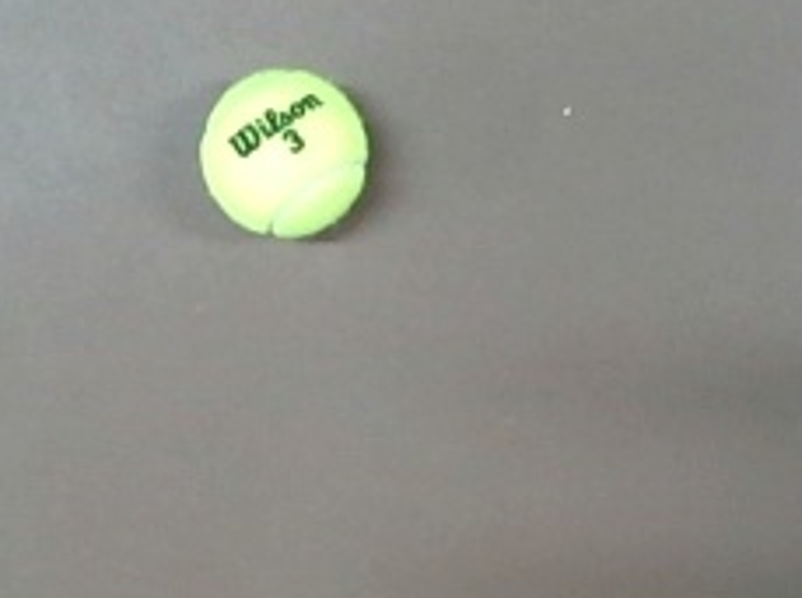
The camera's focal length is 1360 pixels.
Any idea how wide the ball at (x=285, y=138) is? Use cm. 6.7 centimetres
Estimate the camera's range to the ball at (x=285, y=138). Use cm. 53.9 centimetres
